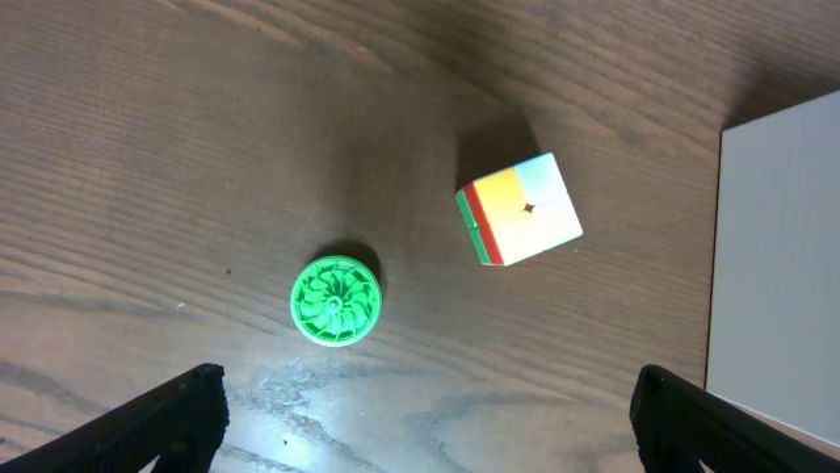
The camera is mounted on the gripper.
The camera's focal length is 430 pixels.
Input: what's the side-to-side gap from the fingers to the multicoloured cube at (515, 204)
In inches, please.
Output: Right 2.0 inches
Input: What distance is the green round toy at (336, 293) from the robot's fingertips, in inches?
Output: 6.1 inches
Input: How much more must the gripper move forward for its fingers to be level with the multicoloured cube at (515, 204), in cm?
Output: 14.5 centimetres
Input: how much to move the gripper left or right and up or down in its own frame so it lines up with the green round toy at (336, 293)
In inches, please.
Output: Left 1.9 inches; down 2.5 inches
